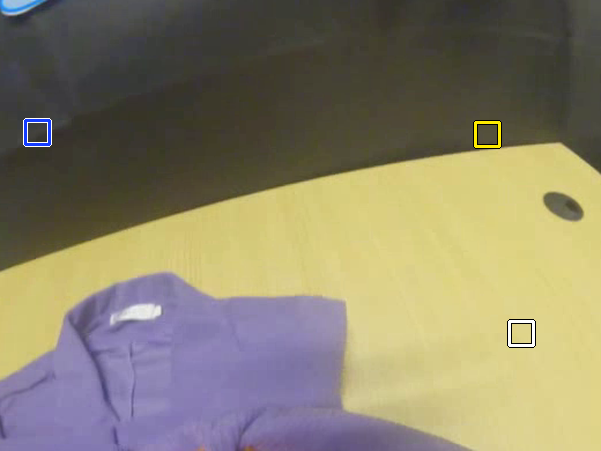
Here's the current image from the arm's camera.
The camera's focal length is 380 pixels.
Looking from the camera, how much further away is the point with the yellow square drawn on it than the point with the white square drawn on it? That's about 0.209 metres.
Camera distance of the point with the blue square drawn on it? It's about 0.333 metres away.
